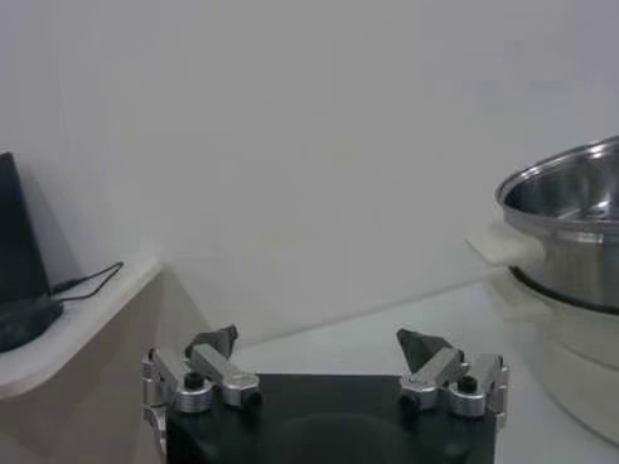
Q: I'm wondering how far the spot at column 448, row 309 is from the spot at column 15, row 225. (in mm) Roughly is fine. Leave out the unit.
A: 748
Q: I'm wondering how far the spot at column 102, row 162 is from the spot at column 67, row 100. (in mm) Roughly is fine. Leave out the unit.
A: 114
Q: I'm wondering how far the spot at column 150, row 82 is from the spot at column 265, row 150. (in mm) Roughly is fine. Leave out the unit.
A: 217
